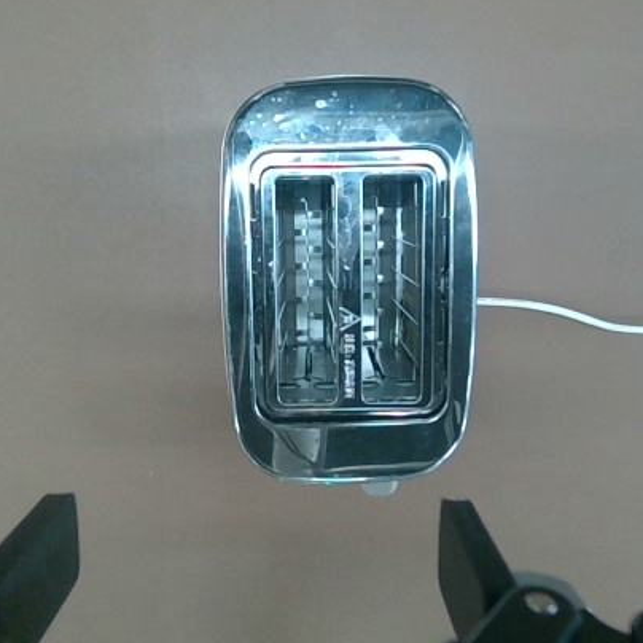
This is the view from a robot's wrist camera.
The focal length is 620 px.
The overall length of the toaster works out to 248 mm.
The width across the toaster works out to 155 mm.
